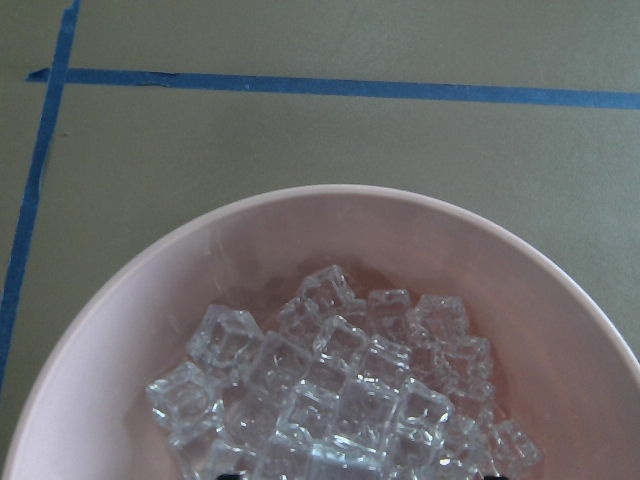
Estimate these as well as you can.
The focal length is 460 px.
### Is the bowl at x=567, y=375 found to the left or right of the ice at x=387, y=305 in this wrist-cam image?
Right.

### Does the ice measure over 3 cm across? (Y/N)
N.

